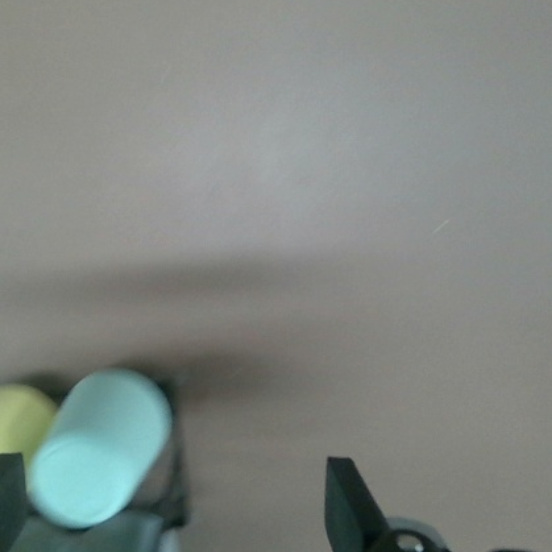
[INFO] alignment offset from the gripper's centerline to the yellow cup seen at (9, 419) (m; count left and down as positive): [0.118, 0.046]
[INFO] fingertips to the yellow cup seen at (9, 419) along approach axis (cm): 15.6
